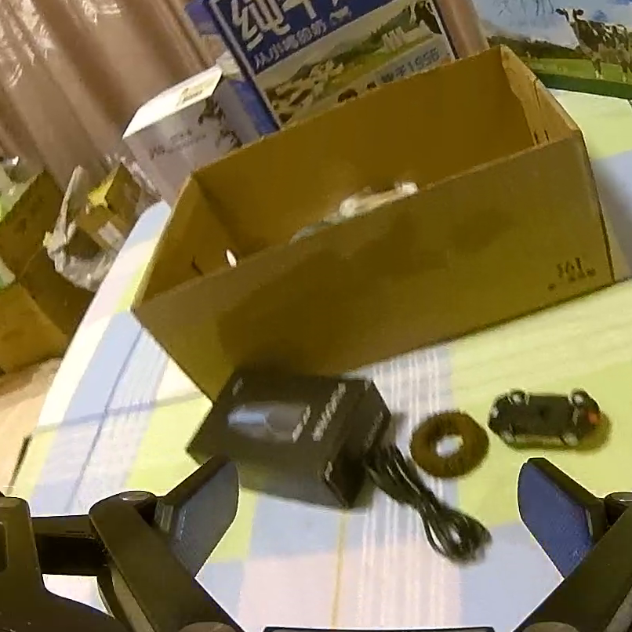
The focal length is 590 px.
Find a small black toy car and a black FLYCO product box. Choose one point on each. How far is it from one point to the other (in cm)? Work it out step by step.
Small black toy car: pixel (525, 420), depth ≈ 33.8 cm
Black FLYCO product box: pixel (299, 437), depth ≈ 36.8 cm
Difference across the image ≈ 13.9 cm
Depth difference = 36.8 - 33.8 = 3.0 cm
Distance = sqrt(difference across the image^2 + depth difference^2) = sqrt(13.9^2 + 3.0^2) = 14.2 cm
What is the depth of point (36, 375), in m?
1.29
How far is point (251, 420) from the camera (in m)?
0.40
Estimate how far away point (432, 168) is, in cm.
56.8
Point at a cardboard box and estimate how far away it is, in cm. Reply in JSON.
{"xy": [499, 236], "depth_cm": 37.7}
